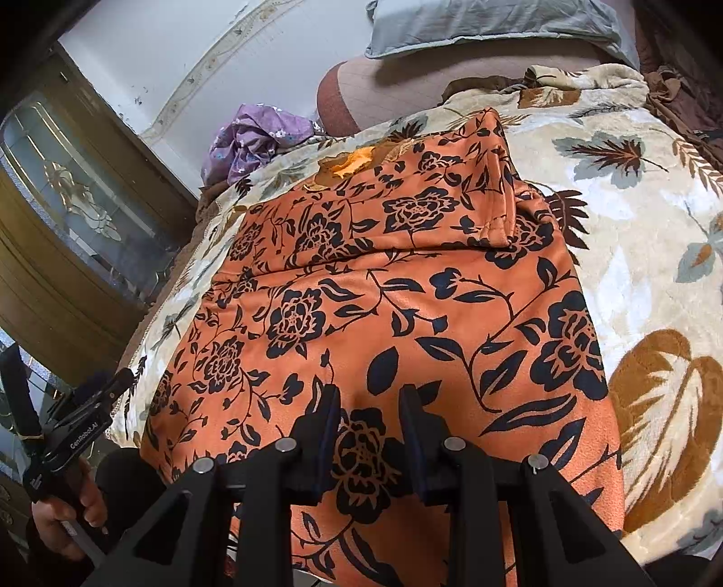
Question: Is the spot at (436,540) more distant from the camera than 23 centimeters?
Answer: no

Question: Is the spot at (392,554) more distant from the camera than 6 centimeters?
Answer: yes

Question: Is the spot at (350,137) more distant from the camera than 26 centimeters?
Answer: yes

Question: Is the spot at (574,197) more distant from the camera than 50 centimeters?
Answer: no

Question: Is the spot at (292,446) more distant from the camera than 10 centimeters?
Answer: no

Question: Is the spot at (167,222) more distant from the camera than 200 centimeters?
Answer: no

